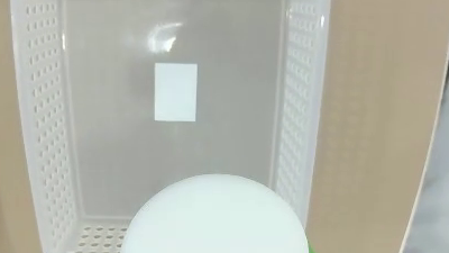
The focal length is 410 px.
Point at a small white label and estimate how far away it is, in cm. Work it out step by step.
Location: (176, 90)
Opposite edges: (175, 63), (175, 122)
Size in pixels = 122 - 63 = 59 px
True size ~ 5.0 cm
Distance from the camera = focal length * true size / size in pixels = 410 * 5.0 / 59 = 34.7 cm
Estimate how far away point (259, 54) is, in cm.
33.1
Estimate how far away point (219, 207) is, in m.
0.12
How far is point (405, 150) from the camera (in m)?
0.37
